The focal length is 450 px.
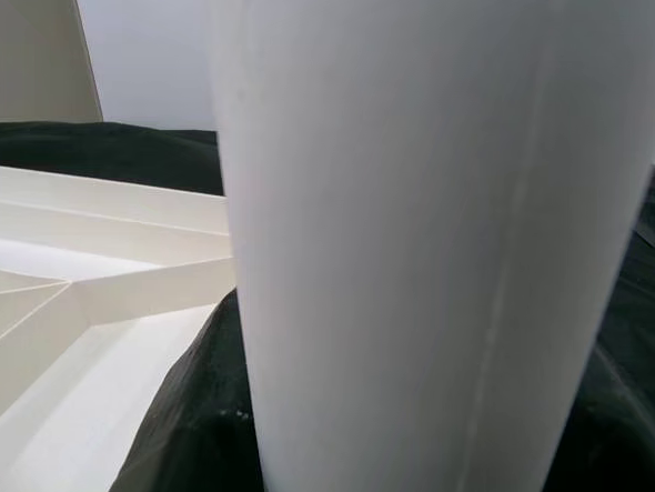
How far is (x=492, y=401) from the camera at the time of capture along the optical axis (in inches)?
2.20

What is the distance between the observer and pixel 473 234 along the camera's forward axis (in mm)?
46

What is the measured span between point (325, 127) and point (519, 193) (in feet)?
0.067

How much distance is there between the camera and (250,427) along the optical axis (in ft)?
0.195

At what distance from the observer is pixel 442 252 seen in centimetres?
4.7

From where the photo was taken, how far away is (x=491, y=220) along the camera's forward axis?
0.149 ft

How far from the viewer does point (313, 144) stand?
1.80 inches

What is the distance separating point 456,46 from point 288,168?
21 millimetres

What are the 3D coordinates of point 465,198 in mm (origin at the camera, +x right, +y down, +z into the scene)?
(14, -5, 44)

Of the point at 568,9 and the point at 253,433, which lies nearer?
the point at 568,9

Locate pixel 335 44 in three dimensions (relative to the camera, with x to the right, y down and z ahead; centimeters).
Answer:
(0.1, -1.9, 4.1)

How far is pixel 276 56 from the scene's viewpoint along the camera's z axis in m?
0.044

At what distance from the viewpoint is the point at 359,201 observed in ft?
0.152

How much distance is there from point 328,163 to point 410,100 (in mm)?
10

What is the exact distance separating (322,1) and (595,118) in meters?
0.029

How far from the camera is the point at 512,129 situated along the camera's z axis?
0.137 feet

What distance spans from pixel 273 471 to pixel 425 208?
41mm

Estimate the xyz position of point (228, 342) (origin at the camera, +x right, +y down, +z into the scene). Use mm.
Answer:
(-15, 15, 68)
